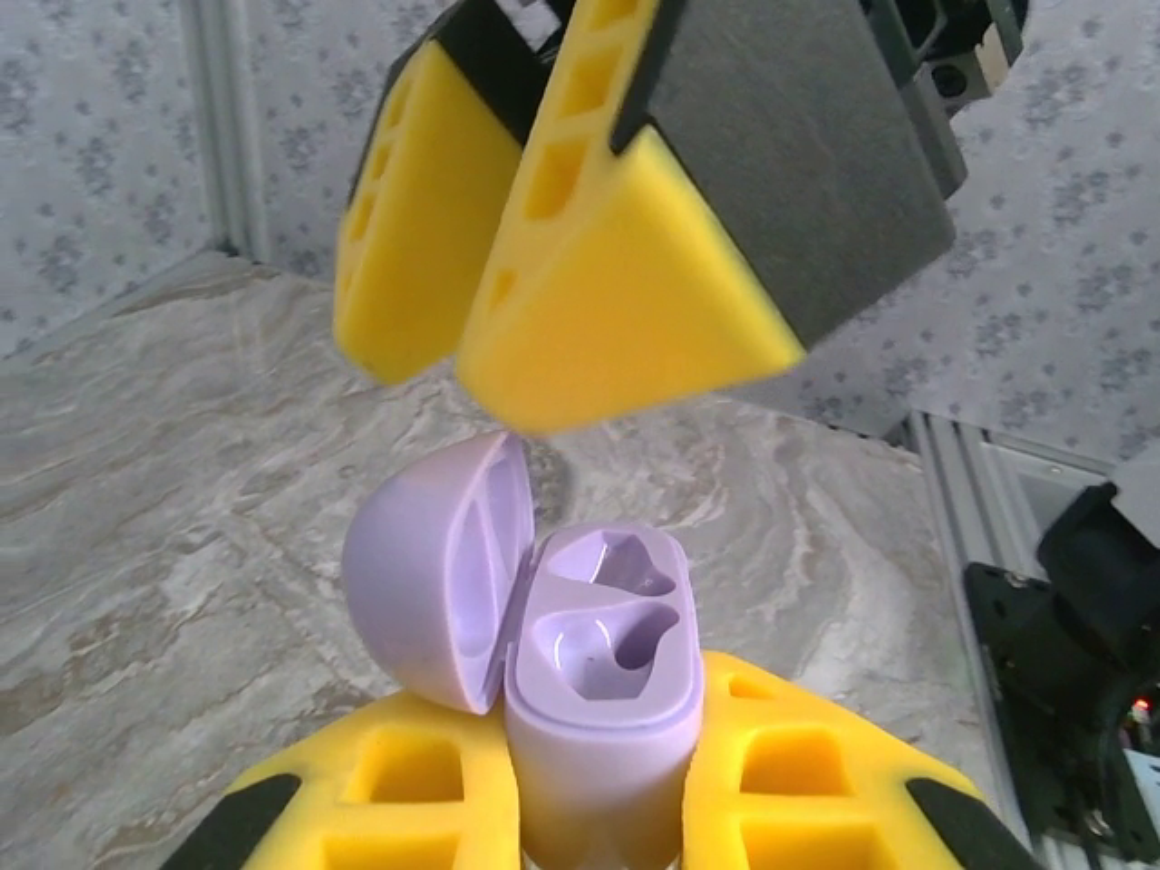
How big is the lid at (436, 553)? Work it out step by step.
Real size ≈ 2.8 cm
Edge pixels: (410, 690), (458, 444)
Size in pixels = √((458 − 410)² + (690 − 444)²) = 251 px
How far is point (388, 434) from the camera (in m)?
0.536
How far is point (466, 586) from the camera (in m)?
0.069
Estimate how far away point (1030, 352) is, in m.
0.652
